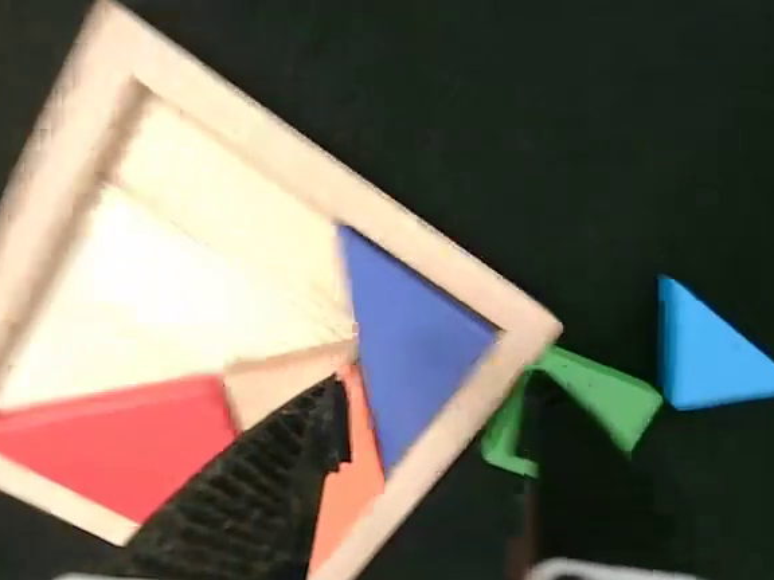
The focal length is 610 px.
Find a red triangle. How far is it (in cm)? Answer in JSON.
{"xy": [114, 445], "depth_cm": 16.1}
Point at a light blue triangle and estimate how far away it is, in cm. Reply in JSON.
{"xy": [711, 355], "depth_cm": 15.9}
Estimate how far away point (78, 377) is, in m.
0.160
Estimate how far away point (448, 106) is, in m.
0.143
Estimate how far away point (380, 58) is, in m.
0.139
